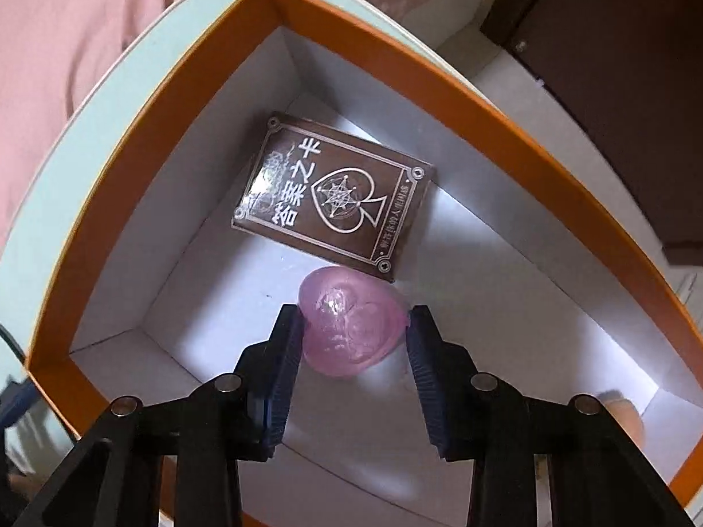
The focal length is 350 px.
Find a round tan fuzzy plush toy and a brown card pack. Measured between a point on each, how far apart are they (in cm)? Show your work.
Round tan fuzzy plush toy: pixel (622, 409), depth ≈ 11.8 cm
Brown card pack: pixel (326, 192), depth ≈ 11.1 cm
Difference in the image plane ≈ 17.5 cm
Depth difference = 11.8 − 11.1 = 0.7 cm
Distance = √(difference in the image plane² + depth difference²) = √(17.5² + 0.7²) = 17.5 cm
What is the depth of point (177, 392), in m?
0.112
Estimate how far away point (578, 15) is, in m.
0.460
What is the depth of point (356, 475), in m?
0.125
